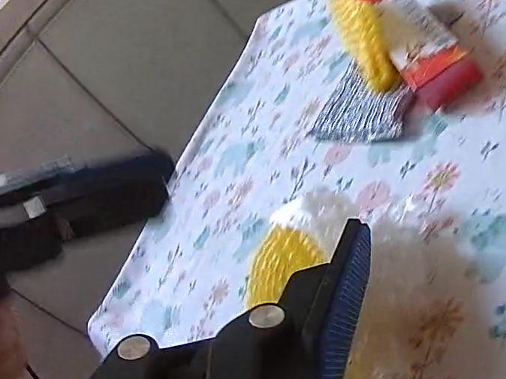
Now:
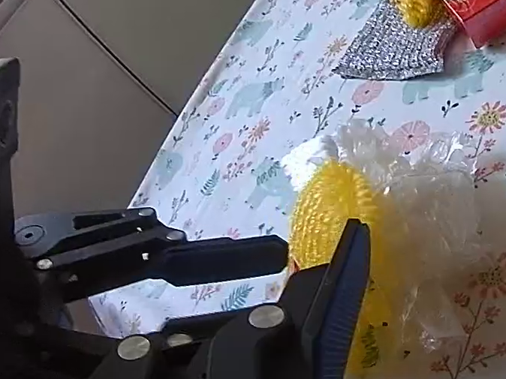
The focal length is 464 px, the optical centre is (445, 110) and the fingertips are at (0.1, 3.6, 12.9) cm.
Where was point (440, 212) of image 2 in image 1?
[390, 268]
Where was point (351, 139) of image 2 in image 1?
[316, 204]
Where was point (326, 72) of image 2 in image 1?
[302, 134]
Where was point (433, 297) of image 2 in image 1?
[383, 341]
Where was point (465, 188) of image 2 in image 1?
[414, 245]
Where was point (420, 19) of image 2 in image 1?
[381, 85]
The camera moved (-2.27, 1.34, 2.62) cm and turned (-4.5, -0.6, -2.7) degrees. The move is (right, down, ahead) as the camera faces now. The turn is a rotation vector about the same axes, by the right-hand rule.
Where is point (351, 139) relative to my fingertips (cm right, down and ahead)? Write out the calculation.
In image 1: (316, 204)
Lens distortion: too large to triangulate
Depth ≈ 19.5 cm
Right of the camera = (x − centre x) × depth ÷ focal length = (351 − 445) × 19.5 ÷ 464 = -4.0 cm
Down from the camera = (y − centre y) × depth ÷ focal length = (139 − 110) × 19.5 ÷ 464 = 1.2 cm
From the fingertips = (right, down, depth) − fingertips = (-4.0, 1.2, 19.5) − (0.1, 3.6, 12.9) = (-4.1, -2.4, 6.6) cm
Is that point where the fingertips would close? no
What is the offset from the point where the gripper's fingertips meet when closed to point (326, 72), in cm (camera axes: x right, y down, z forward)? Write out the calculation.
In image 1: (302, 134)
Lens distortion: too large to triangulate
Depth ≈ 32.7 cm
Right of the camera ≈ -8.7 cm
Down from the camera ≈ -2.8 cm
From the fingertips = (right, down, depth) − fingertips = (-8.7, -2.8, 32.7) − (0.1, 3.6, 12.9) = (-8.8, -6.4, 19.8) cm
Is that point where the fingertips would close? no
